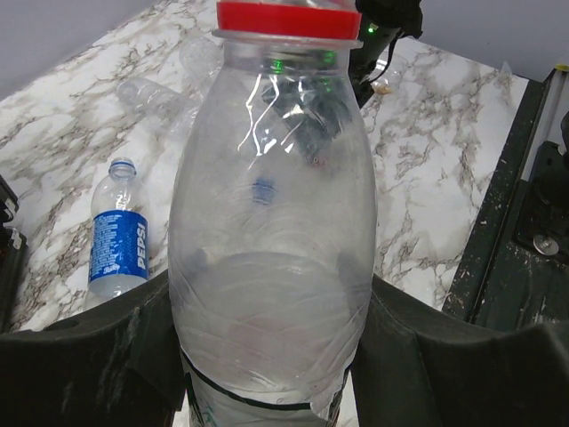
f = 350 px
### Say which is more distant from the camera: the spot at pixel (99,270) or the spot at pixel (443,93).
The spot at pixel (443,93) lies farther out.

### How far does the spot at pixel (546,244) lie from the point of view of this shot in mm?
Roughly 430 millimetres.

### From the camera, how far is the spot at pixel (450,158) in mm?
About 505 millimetres.

